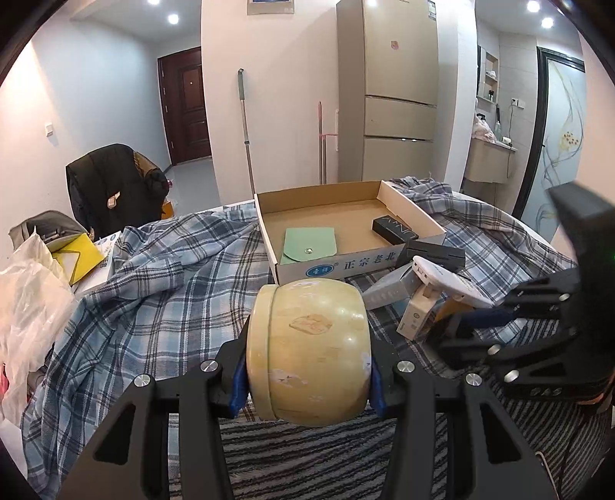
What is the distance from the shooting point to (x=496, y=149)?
1.417 metres

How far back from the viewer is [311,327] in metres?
0.084

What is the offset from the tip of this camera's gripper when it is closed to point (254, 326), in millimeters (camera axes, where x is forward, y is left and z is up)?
(-45, 20, 10)

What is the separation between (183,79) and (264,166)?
3161 millimetres

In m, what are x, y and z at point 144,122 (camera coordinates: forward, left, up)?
(2.373, 2.354, 1.976)

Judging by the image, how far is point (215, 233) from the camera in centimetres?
34.6

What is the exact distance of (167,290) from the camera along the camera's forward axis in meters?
0.255

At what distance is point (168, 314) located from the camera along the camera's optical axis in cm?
23.3

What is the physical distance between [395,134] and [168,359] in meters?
1.494

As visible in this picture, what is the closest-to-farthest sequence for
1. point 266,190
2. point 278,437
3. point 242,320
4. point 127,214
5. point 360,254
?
point 278,437 < point 242,320 < point 360,254 < point 127,214 < point 266,190

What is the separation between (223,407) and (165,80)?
4697 mm

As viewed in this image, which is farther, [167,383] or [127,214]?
[127,214]

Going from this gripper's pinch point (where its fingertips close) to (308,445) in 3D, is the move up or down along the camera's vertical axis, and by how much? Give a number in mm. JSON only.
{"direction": "down", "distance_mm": 91}

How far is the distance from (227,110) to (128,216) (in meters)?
0.941

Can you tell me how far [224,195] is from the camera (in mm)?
1697

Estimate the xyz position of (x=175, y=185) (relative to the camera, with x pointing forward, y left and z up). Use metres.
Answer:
(2.701, 1.764, 0.987)

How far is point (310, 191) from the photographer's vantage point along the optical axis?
39.3 centimetres

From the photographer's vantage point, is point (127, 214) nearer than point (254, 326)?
No

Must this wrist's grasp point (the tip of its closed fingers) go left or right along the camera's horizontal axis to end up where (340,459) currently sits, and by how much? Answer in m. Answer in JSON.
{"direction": "right", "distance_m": 0.022}

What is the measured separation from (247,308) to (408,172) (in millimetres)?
1511

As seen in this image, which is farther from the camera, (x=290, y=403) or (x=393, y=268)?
(x=393, y=268)

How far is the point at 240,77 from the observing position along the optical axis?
1.181m

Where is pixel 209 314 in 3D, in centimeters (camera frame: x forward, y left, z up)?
(23.8, 10.7, -6.0)

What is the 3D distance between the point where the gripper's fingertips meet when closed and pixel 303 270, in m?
0.120

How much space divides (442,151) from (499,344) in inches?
73.19

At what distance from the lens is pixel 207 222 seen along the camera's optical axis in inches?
13.64

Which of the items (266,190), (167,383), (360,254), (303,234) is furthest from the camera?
(266,190)
